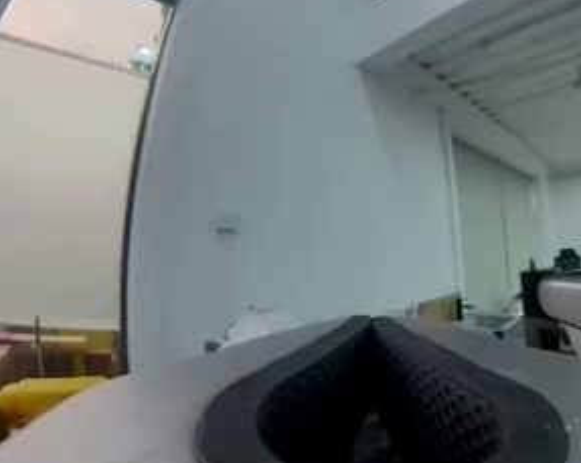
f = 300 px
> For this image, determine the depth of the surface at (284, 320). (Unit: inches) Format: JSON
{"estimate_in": 33.1}
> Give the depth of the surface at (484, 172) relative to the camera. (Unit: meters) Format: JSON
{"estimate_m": 3.282}
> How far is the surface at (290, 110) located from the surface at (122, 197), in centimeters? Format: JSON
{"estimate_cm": 96.2}
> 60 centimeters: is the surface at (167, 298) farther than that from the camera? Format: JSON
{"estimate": true}
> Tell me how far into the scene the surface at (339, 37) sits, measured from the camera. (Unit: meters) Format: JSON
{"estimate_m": 1.812}
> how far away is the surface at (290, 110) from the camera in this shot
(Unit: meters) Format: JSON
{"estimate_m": 1.599}
